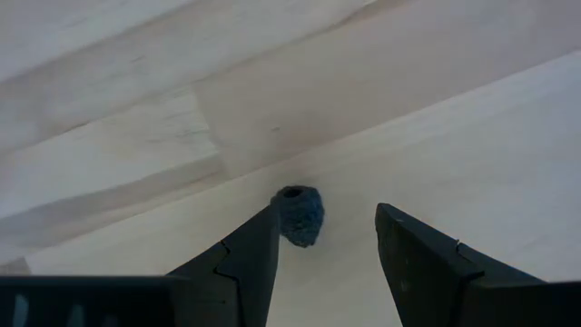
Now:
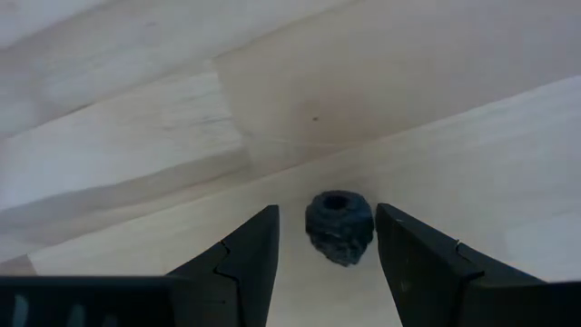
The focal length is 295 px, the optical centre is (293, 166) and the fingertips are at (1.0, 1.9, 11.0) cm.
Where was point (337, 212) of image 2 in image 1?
[292, 200]
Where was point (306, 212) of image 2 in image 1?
[270, 202]
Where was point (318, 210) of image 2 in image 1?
[279, 199]
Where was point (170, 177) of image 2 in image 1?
[155, 182]
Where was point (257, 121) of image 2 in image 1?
[229, 132]
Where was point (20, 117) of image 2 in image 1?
[23, 133]
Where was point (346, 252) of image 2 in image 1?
[304, 235]
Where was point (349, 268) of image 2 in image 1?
[308, 249]
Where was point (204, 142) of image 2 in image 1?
[185, 151]
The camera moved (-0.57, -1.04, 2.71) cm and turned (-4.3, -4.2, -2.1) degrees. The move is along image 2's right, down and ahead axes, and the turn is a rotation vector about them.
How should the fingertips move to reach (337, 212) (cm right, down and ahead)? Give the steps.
In image 1: (292, 200)
Lens distortion: small
Corrected for the turn = (292, 200) rotated by (4.3, 4.2, 2.1) degrees = (313, 178)
Parallax in y = 178 - 212 = -34 px
Pixels from centre = 178 - 166 = 12 px
Depth = (focal length * move down - pixels from centre * move ahead) / parallax = (295 * (-1.04) - 12 * 2.71) / (-34) = (-306.8 - 32.52) / (-34) = -339.32 / (-34) = 10.0 cm
Right of the camera = (x - centre x) * depth / focal length = (337 - 293) * 10.0 / 295 = 1.5 cm
Down from the camera = (y - centre y) * depth / focal length = (212 - 166) * 10.0 / 295 = 1.6 cm
From the fingertips = (right, down, depth) - fingertips = (1.5, 1.6, 10.0) - (1.0, 1.9, 11.0) = (0.5, -0.3, -1.0) cm
Between the fingers? yes
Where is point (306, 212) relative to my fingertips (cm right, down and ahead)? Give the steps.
In image 1: (270, 202)
Lens distortion: small
Corrected for the turn = (270, 202) rotated by (4.3, 4.2, 2.1) degrees = (291, 179)
Parallax in y = 179 - 212 = -33 px
Pixels from centre = 179 - 166 = 13 px
Depth = (focal length * move down - pixels from centre * move ahead) / parallax = (295 * (-1.04) - 13 * 2.71) / (-33) = (-306.8 - 35.23) / (-33) = -342.03 / (-33) = 10.4 cm
Right of the camera = (x - centre x) * depth / focal length = (306 - 293) * 10.4 / 295 = 0.5 cm
Down from the camera = (y - centre y) * depth / focal length = (212 - 166) * 10.4 / 295 = 1.6 cm
From the fingertips = (right, down, depth) - fingertips = (0.5, 1.6, 10.4) - (1.0, 1.9, 11.0) = (-0.5, -0.3, -0.6) cm
Between the fingers? yes
